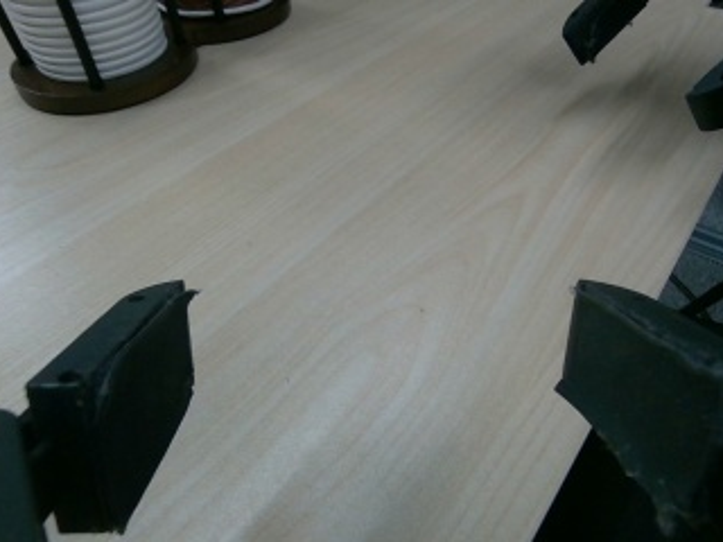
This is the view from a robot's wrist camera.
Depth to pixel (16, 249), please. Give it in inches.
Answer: About 7.5 in
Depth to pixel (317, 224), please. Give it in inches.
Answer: About 7.9 in
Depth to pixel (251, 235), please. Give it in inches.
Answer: About 7.7 in
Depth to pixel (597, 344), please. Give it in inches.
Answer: About 3.4 in
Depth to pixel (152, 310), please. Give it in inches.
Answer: About 3.3 in
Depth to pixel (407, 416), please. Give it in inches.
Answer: About 5.6 in
